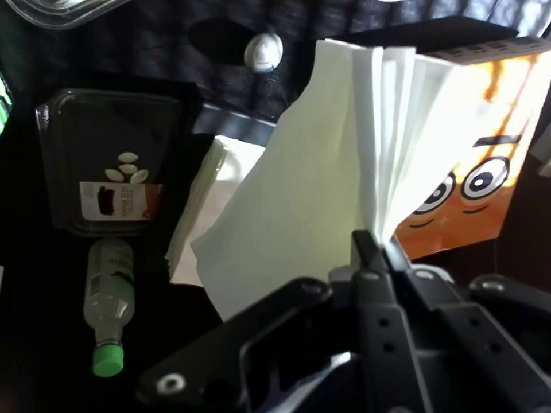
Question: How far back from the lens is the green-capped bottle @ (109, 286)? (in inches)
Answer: 17.2 inches.

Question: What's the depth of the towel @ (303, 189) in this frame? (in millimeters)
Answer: 205 millimeters.

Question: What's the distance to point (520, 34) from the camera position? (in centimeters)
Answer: 49.5 centimeters.

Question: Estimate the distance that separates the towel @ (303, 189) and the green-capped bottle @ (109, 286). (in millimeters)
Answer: 306 millimeters.

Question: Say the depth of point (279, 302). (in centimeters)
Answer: 11.2 centimeters.

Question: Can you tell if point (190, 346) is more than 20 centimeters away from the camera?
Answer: No.

